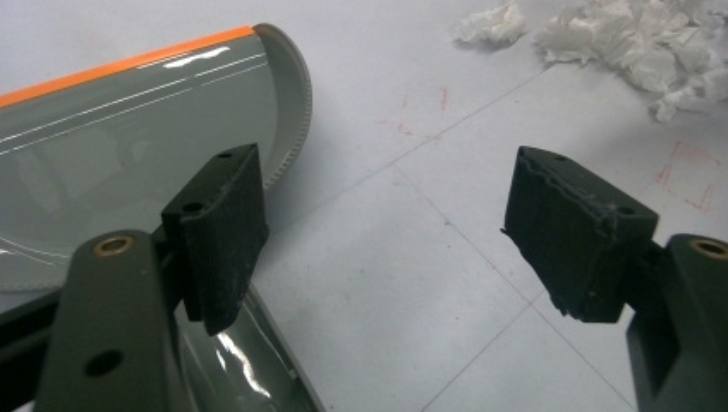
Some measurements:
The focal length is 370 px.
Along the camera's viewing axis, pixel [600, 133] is 21.8cm out.
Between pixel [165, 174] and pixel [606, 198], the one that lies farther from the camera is pixel [165, 174].
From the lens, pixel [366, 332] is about 15.0cm away.
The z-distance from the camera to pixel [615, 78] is 24.6cm.
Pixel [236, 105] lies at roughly 20.5cm from the camera.
